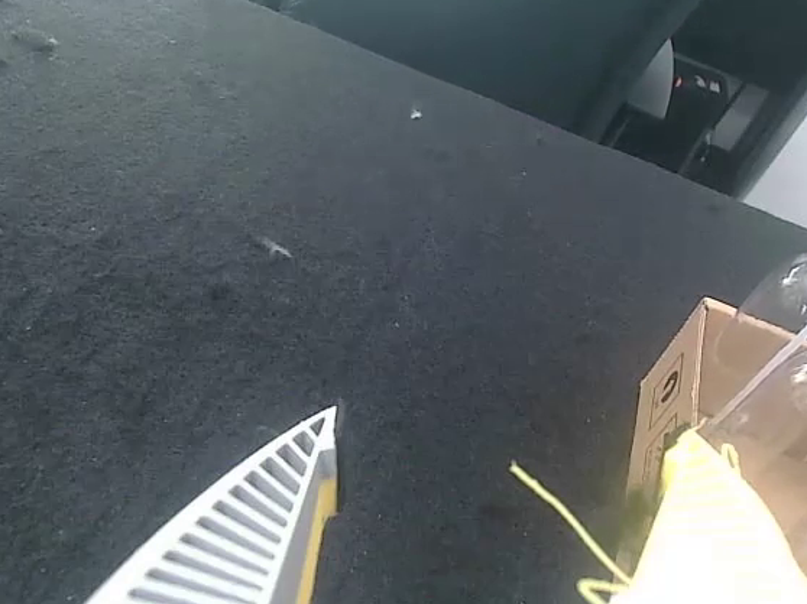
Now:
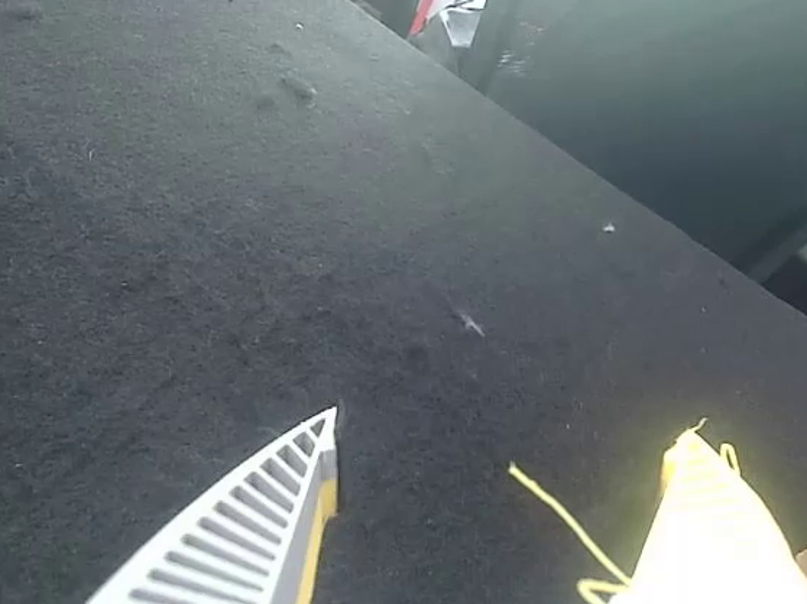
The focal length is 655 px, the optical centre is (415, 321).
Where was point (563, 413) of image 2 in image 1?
[390, 313]
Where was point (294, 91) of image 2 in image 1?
[30, 46]
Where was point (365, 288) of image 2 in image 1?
[149, 240]
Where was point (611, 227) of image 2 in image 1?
[417, 113]
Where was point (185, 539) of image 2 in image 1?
on the gripper
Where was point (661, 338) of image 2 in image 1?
[483, 213]
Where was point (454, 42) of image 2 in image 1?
out of view
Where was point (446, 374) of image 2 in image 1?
[257, 307]
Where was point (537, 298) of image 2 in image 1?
[347, 204]
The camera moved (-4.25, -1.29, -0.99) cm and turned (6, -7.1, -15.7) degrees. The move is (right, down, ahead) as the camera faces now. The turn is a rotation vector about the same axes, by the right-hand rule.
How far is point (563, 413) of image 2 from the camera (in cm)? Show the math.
In image 1: (390, 313)
Lens distortion: small
With the camera's turn undone = (390, 313) rotated by (-6, 7.1, 15.7) degrees = (464, 386)
Shift in x = 464 − 563 = -99 px
Pixels from centre = 464 − 415 = 49 px
Depth = (focal length × move right − pixels from centre × move ahead) / shift = (655 × (-4.25) − 49 × (-0.99)) / (-99) = (-2783.75 − (-48.51)) / (-99) = -2735.24 / (-99) = 27.6 cm
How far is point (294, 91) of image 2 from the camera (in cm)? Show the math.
In image 1: (30, 46)
Lens distortion: small
With the camera's turn undone = (30, 46) rotated by (-6, 7.1, 15.7) degrees = (214, 62)
Shift in x = 214 − 294 = -80 px
Pixels from centre = 214 − 415 = -201 px
Depth = (focal length × move right − pixels from centre × move ahead) / shift = (655 × (-4.25) − (-201) × (-0.99)) / (-80) = (-2783.75 − 198.99) / (-80) = -2982.74 / (-80) = 37.3 cm
